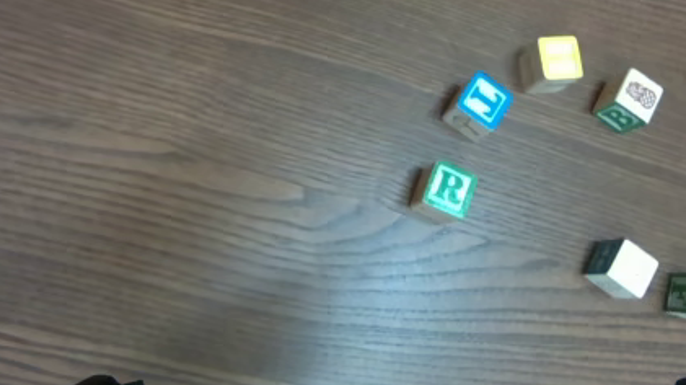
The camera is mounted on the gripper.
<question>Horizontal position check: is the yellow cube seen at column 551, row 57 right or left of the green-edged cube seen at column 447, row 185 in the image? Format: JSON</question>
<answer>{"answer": "right"}</answer>
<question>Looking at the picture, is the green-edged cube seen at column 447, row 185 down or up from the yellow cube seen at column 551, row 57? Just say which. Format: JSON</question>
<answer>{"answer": "down"}</answer>
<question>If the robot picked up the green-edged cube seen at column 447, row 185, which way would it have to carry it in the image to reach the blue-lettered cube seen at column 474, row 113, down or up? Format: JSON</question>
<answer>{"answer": "up"}</answer>
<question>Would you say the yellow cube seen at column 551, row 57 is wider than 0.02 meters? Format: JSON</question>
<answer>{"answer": true}</answer>
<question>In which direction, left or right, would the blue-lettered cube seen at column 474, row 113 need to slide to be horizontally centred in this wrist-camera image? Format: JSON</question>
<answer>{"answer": "left"}</answer>
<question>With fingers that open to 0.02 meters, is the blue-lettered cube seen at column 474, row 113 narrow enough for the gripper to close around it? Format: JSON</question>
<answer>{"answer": false}</answer>
